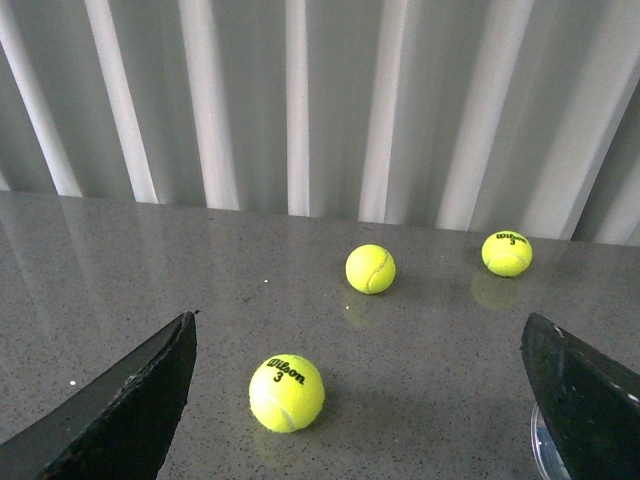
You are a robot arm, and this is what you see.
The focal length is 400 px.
Q1. How wide is the tennis ball located at [285, 389] from the gripper's point of view? (Unit: centimetres) Roughly is fine. Format: JSON
A1. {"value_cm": 7}

